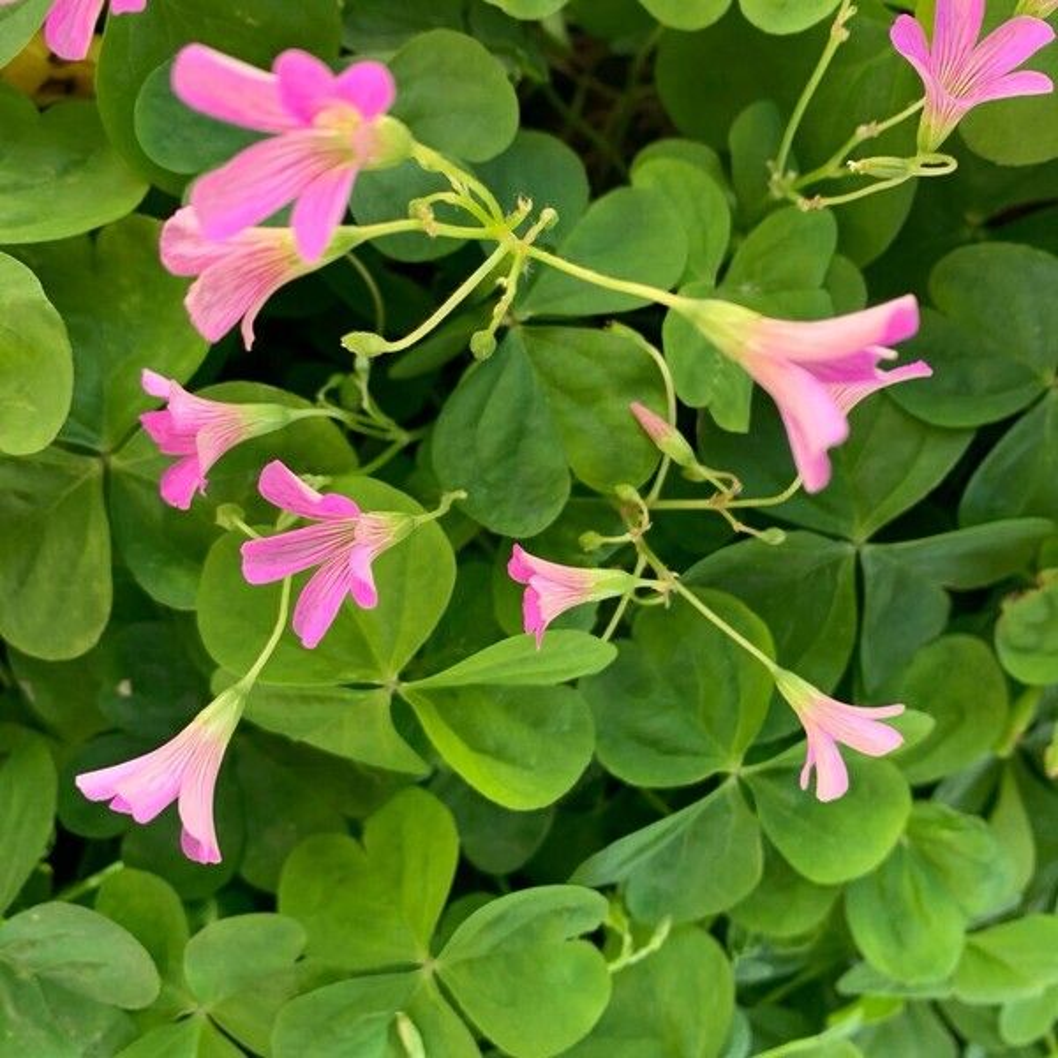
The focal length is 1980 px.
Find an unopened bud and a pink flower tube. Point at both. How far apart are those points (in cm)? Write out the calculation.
Unopened bud: pixel (665, 436), depth ~ 16.5 cm
Pink flower tube: pixel (813, 367), depth ~ 13.5 cm
Gap in the image plane ~ 0.9 cm
Depth gap = 16.5 - 13.5 = 3.0 cm
Total distance = sqrt(gap in the image plane**2 + depth gap**2) = sqrt(0.9**2 + 3.0**2) = 3.1 cm
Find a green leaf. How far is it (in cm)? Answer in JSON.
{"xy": [859, 468], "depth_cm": 18.8}
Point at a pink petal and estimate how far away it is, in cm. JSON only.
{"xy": [258, 182], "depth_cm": 12.4}
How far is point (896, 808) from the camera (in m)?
0.186
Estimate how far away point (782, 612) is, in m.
0.189
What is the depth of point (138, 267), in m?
0.173
